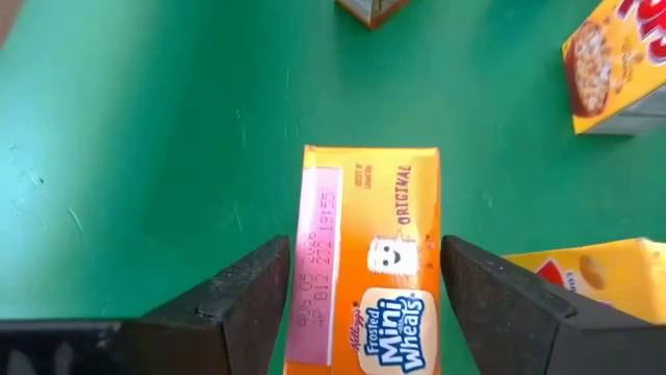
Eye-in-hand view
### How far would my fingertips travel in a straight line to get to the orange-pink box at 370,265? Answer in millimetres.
17mm.

